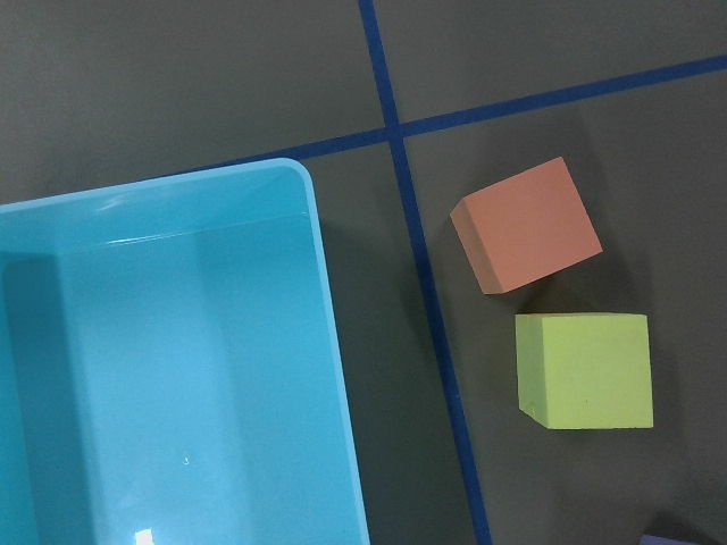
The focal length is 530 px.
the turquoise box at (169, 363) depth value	14.0in
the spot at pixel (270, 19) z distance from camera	14.5in
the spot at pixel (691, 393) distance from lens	13.9in
